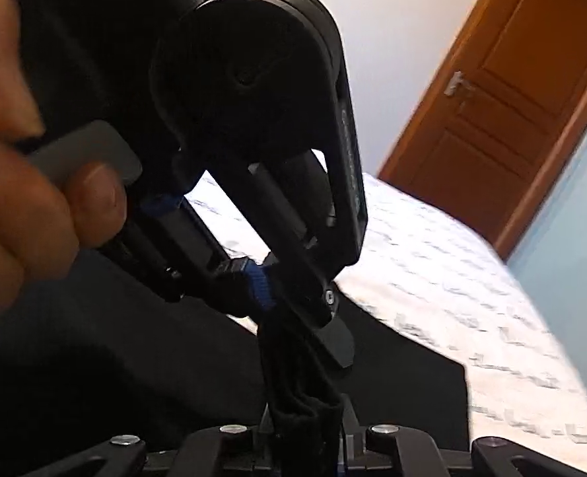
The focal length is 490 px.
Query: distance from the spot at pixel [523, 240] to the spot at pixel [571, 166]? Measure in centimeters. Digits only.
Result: 31.2
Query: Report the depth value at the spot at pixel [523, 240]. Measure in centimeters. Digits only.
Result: 158.1
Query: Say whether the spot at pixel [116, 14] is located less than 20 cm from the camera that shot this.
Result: Yes.
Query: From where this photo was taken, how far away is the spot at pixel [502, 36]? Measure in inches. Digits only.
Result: 92.2
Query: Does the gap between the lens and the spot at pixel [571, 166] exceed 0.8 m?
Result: Yes.
